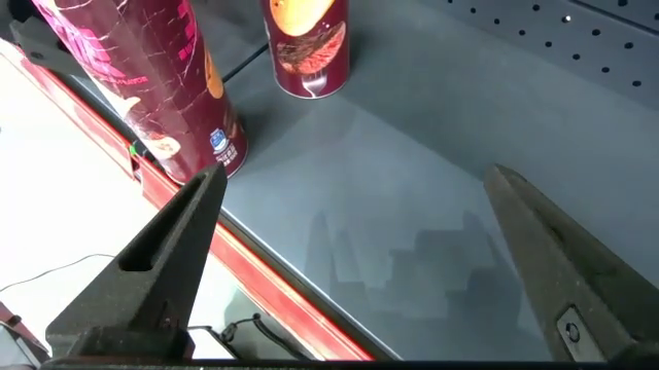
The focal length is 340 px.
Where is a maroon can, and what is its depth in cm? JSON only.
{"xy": [134, 40], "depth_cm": 13.1}
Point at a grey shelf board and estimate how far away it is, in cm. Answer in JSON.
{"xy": [355, 194], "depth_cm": 24.3}
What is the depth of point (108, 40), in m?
0.127
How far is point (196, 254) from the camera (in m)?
0.096
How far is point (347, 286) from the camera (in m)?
0.213
